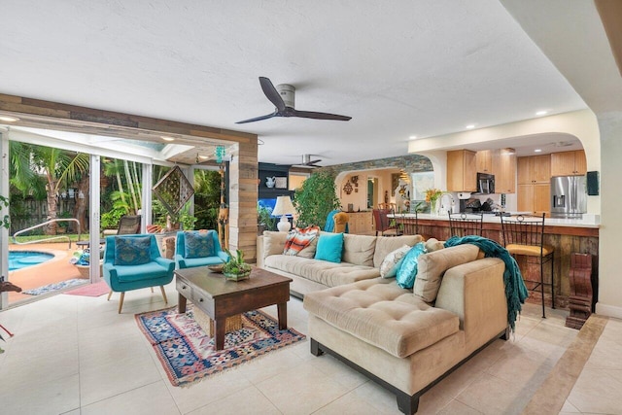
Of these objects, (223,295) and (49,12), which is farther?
(223,295)

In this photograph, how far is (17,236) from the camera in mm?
4039

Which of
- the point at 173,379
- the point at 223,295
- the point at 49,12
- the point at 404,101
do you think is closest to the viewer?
the point at 49,12

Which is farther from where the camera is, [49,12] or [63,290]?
[63,290]

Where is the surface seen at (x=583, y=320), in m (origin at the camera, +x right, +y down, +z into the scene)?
(2.76, 1.14, 3.12)

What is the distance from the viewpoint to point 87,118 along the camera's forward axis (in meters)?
3.69

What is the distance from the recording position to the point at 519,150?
22.2ft

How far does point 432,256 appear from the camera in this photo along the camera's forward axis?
239 centimetres

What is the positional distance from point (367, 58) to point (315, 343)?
92.2 inches

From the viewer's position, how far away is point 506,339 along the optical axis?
280cm

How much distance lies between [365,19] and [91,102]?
3.25m

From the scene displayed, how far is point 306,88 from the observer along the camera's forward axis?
3.09m

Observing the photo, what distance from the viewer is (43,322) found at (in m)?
3.28

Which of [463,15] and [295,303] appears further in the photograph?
[295,303]

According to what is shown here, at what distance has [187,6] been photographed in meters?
1.77

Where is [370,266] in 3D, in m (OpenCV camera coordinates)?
(0.73, 0.72, 3.76)

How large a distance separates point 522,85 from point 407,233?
9.45 feet

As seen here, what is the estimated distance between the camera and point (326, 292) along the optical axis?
2600 mm

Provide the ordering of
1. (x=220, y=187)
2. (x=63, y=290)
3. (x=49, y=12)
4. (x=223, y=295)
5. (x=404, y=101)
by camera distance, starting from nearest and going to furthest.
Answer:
(x=49, y=12) < (x=223, y=295) < (x=404, y=101) < (x=63, y=290) < (x=220, y=187)

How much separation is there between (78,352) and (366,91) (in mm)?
3573

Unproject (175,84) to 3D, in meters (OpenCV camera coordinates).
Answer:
(-1.30, -1.19, 2.96)

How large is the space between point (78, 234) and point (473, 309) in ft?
18.2

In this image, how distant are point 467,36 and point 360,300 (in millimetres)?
2027
